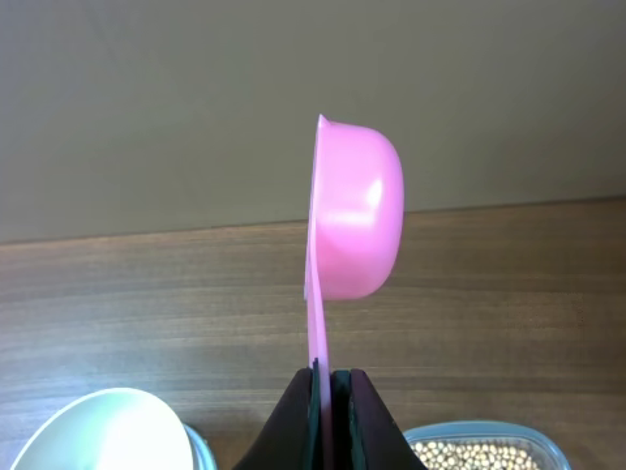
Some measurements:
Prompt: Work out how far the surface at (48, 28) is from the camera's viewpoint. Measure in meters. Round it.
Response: 0.37 meters

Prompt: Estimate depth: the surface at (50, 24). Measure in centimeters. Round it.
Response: 37 centimeters

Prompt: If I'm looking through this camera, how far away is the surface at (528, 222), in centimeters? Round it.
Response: 55 centimeters

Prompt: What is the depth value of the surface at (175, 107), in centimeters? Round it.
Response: 44 centimeters

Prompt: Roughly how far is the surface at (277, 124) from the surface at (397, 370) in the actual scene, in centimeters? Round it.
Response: 30 centimeters

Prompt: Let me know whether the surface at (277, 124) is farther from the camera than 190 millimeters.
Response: yes

